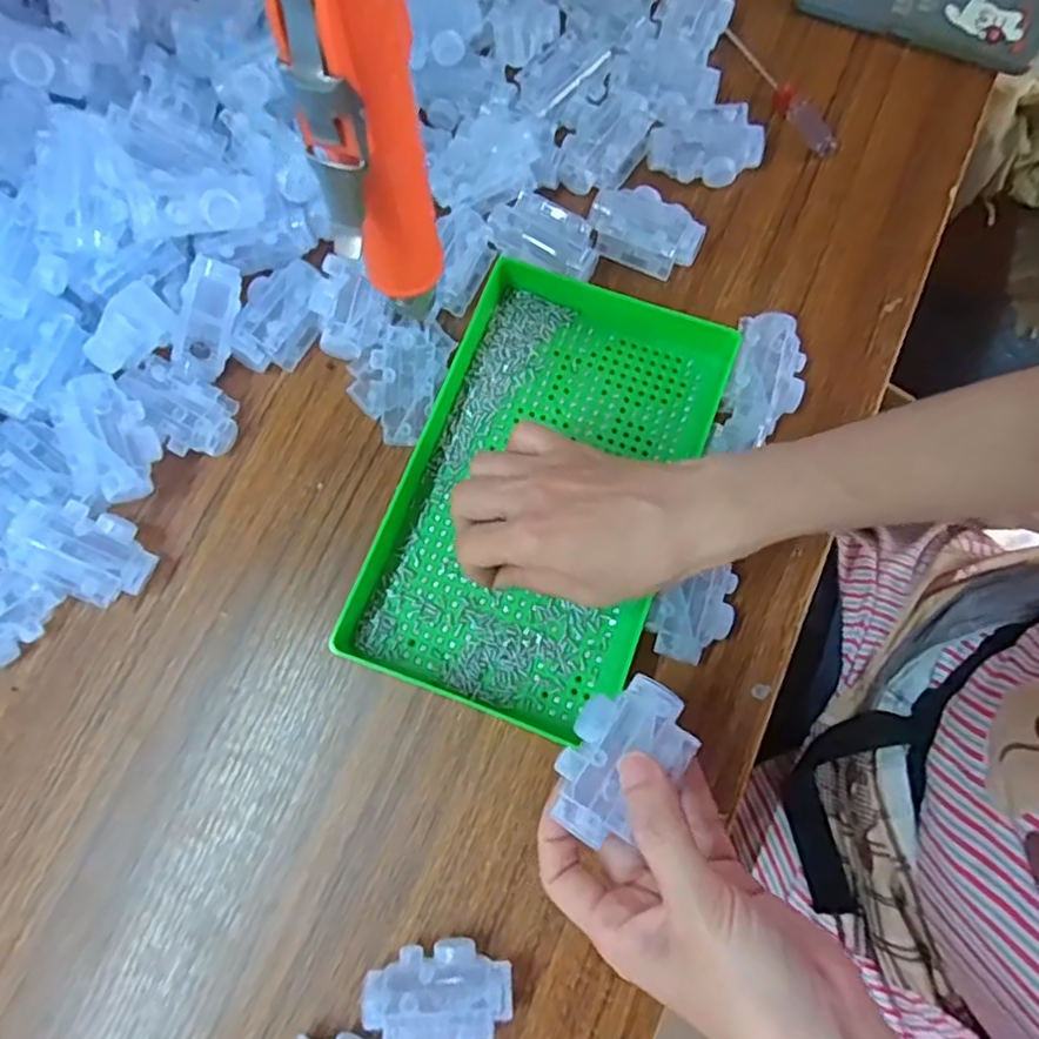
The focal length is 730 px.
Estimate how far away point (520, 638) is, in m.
0.389
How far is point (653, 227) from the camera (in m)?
0.446
